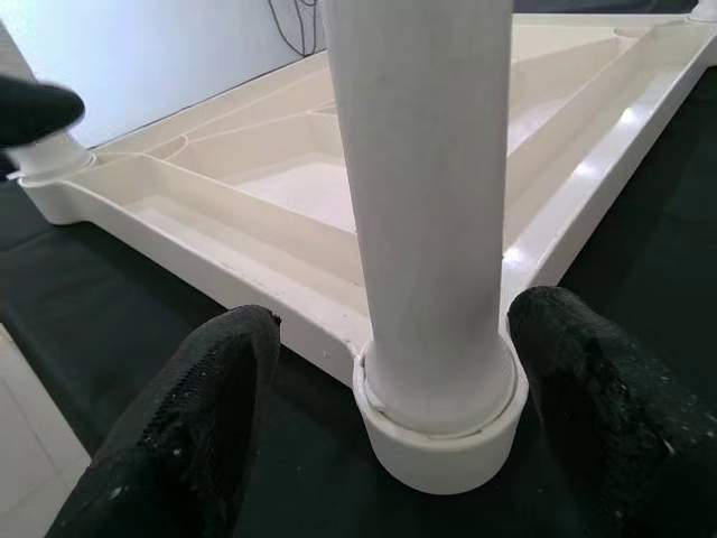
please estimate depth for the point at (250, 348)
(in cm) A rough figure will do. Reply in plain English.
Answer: It's roughly 8 cm from the lens.
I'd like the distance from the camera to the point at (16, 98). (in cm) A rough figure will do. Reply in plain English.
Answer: Close to 19 cm.
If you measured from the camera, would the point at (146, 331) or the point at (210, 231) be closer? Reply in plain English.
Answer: That would be the point at (146, 331).
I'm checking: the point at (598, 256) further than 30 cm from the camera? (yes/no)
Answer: No.
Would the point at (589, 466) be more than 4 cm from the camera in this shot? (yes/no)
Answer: Yes.
